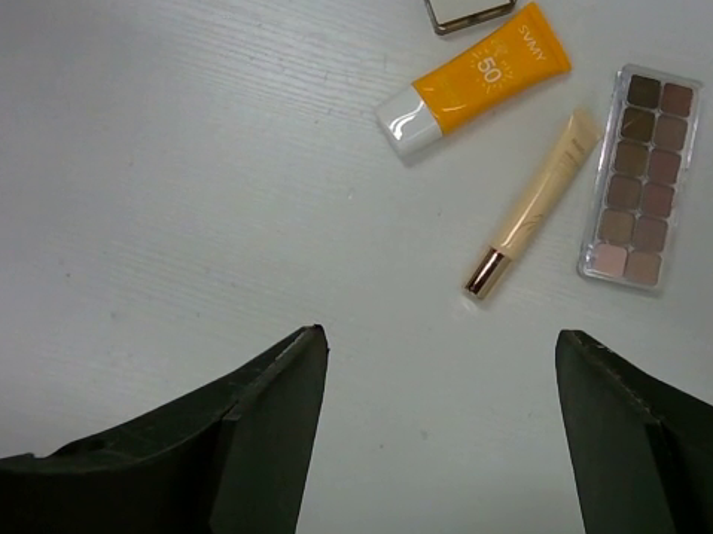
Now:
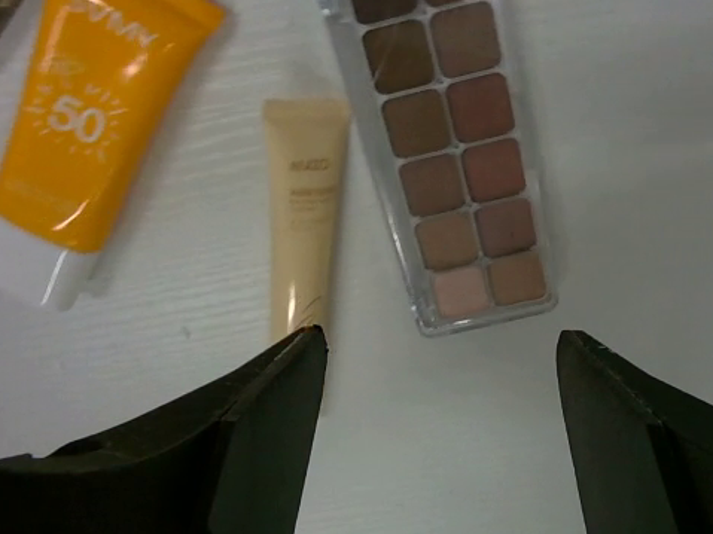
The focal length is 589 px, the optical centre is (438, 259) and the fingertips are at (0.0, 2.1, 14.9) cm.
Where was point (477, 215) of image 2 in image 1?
[639, 219]
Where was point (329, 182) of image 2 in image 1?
[579, 160]
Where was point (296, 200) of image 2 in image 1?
[565, 156]
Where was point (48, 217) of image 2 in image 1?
[443, 103]
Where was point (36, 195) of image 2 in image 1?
[447, 90]
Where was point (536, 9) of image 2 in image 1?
[704, 138]
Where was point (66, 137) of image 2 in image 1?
[479, 74]
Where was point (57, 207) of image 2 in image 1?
[451, 100]
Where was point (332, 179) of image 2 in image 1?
[581, 160]
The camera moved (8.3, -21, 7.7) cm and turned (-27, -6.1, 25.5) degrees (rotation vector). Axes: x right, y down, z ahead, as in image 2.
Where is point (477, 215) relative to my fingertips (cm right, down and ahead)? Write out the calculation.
Match in image 1: (639, 219)
Lens distortion: small
Corrected for the turn = (639, 219) rotated by (27, 6.1, -25.5) degrees = (643, -224)
Disparity in y = -224 - 215 = -439 px
Pixels from centre = -224 - 259 = -483 px
Depth = (focal length * move down - pixels from centre * move ahead) / disparity = (589 * (-21) - (-483) * 7.7) / (-439) = (-12369 - (-3719.1)) / (-439) = -8649.9 / (-439) = 19.7 cm
Right of the camera = (x - centre x) * depth / focal length = (477 - 438) * 19.7 / 589 = 1.3 cm
Down from the camera = (y - centre y) * depth / focal length = (215 - 259) * 19.7 / 589 = -1.5 cm
From the fingertips = (right, down, depth) - fingertips = (1.3, -1.5, 19.7) - (0.0, 2.1, 14.9) = (1.3, -3.6, 4.8) cm
Between the fingers? no
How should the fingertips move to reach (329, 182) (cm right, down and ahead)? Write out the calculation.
Match in image 1: (579, 160)
Lens distortion: small
Corrected for the turn = (579, 160) rotated by (27, 6.1, -25.5) degrees = (545, -268)
Disparity in y = -268 - 182 = -450 px
Pixels from centre = -268 - 259 = -527 px
Depth = (focal length * move down - pixels from centre * move ahead) / disparity = (589 * (-21) - (-527) * 7.7) / (-450) = (-12369 - (-4057.9)) / (-450) = -8311.1 / (-450) = 18.5 cm
Right of the camera = (x - centre x) * depth / focal length = (329 - 438) * 18.5 / 589 = -3.4 cm
Down from the camera = (y - centre y) * depth / focal length = (182 - 259) * 18.5 / 589 = -2.4 cm
From the fingertips = (right, down, depth) - fingertips = (-3.4, -2.4, 18.5) - (0.0, 2.1, 14.9) = (-3.4, -4.5, 3.6) cm
Between the fingers? no
